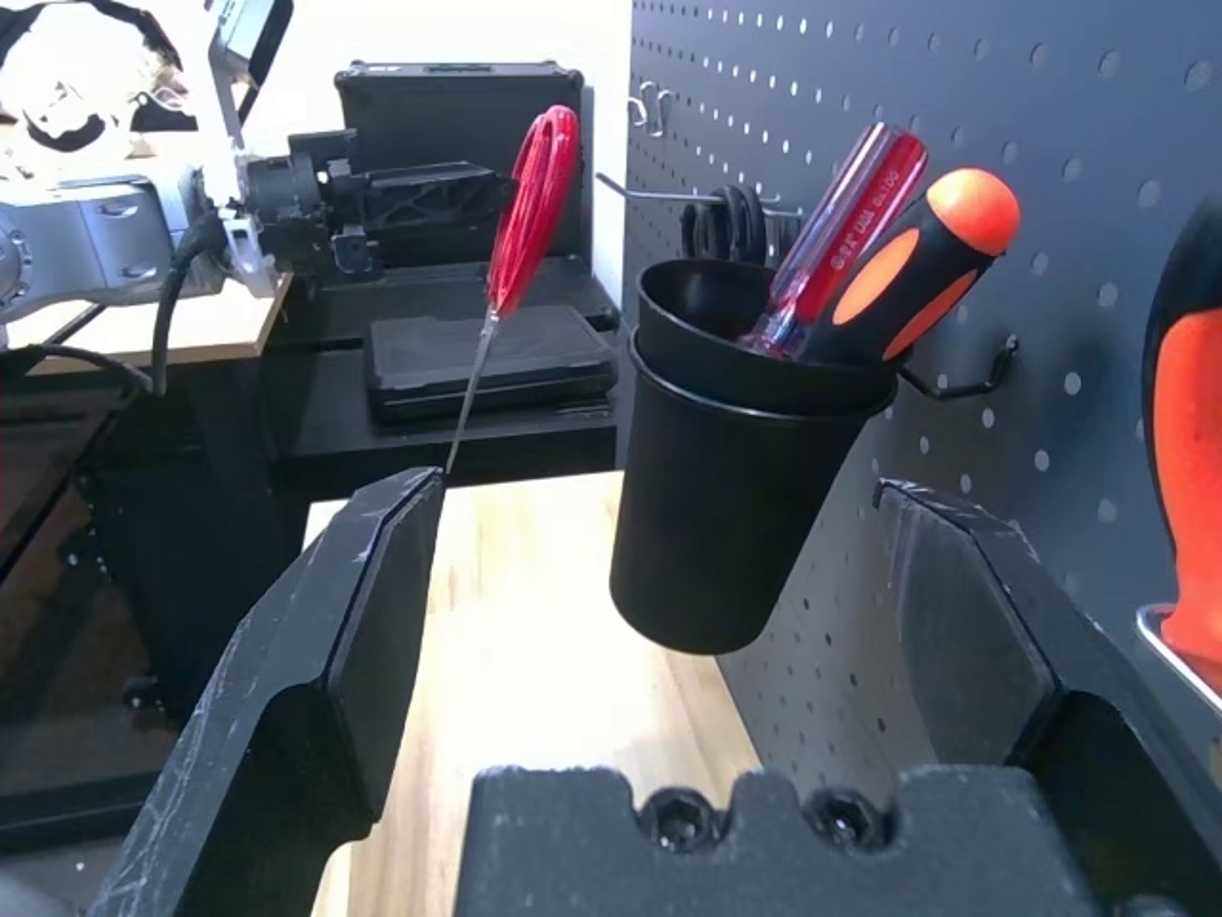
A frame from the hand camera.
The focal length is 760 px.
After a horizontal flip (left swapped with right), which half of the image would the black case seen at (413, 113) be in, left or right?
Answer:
Right
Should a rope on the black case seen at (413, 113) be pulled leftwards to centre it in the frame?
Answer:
No
